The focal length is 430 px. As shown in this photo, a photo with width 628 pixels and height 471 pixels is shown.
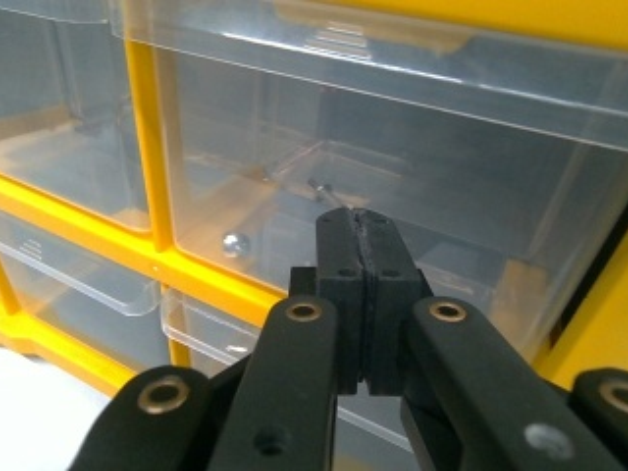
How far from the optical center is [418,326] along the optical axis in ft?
0.231

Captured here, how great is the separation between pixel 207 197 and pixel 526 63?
0.094 meters

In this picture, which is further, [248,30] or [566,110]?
[248,30]

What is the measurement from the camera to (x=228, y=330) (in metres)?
0.139

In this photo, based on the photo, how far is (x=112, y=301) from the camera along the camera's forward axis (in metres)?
0.157

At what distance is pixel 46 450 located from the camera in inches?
8.03

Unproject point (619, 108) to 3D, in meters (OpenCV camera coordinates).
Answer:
(0.051, -0.021, 0.071)

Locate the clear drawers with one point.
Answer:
(413, 128)

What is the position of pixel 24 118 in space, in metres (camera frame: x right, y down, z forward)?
(-0.102, -0.041, 0.150)

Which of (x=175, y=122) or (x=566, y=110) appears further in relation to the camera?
(x=175, y=122)

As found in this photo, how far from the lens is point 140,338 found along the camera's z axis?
191 mm

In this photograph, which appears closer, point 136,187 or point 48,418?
point 136,187

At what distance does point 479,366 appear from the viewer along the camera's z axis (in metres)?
0.060

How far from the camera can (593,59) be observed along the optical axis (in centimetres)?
6.9

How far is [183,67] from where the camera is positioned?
4.55 inches

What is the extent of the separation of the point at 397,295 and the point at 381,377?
0.056 ft

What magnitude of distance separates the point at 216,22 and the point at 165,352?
139 mm

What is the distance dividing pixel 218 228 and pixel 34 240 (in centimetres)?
9.0
